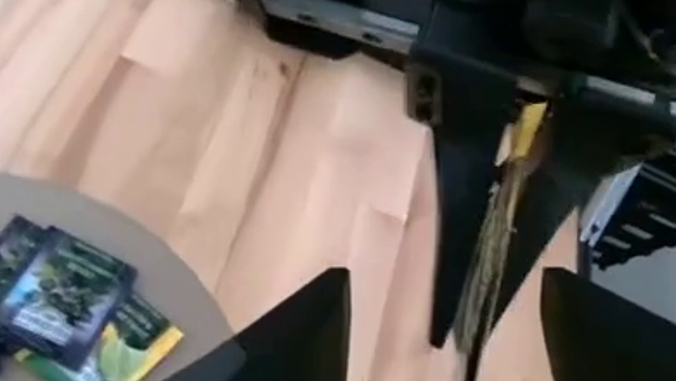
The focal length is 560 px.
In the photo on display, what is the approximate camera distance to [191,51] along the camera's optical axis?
0.510 metres

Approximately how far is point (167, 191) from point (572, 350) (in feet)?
1.315

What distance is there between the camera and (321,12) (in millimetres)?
166

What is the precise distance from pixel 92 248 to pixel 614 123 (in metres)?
0.364

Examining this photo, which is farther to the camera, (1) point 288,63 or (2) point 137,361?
(1) point 288,63

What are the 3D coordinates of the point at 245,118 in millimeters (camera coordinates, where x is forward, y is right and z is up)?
(501, -79, 62)

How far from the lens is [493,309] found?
0.489 feet

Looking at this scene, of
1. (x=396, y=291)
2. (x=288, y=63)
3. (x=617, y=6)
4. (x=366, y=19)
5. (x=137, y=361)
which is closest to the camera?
(x=617, y=6)

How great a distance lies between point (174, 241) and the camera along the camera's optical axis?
1.425ft

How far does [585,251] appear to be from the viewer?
1.879 feet

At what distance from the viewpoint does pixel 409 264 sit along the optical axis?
1.623 feet

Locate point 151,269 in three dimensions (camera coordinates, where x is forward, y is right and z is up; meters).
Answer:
(0.420, -0.133, -0.057)

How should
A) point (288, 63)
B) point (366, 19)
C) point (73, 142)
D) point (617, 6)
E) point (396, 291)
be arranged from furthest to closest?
point (288, 63)
point (396, 291)
point (73, 142)
point (366, 19)
point (617, 6)

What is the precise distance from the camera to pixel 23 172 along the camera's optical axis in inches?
16.53

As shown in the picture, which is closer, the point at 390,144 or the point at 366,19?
the point at 366,19

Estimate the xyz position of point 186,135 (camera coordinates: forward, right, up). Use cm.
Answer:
(47.4, -12.2, 4.4)

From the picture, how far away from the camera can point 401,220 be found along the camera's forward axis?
51.1 cm

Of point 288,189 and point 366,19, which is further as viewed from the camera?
point 288,189

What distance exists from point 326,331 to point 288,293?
371 mm

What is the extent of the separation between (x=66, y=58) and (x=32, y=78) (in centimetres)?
3.1

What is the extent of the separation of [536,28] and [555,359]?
84mm

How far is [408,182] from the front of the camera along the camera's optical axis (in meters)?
0.531

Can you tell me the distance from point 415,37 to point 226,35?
0.400 meters
